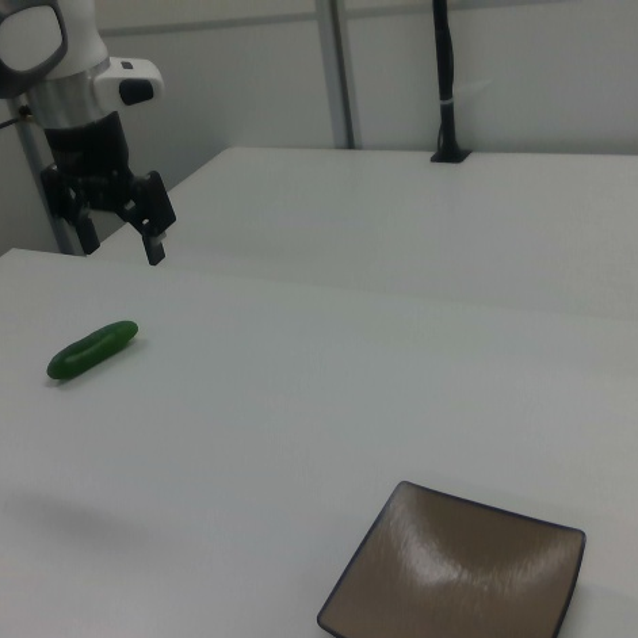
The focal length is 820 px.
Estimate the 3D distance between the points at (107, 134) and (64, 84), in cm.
6.8
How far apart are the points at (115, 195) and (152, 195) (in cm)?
4.4
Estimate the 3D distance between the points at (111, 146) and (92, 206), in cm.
8.5
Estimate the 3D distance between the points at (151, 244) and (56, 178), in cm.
12.6
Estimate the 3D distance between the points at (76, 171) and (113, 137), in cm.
5.0
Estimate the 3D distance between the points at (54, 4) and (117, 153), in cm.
16.0
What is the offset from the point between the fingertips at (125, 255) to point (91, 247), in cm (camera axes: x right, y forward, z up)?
-4.1, 1.4, 1.0
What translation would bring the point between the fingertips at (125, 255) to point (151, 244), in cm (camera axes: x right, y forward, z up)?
3.5, -4.2, 0.8
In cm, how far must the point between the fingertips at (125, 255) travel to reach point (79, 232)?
5.6
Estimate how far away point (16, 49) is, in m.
0.674
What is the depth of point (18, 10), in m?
0.666
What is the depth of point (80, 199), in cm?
86.7
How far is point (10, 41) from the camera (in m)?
0.667
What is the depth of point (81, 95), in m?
0.769
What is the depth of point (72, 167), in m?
0.816
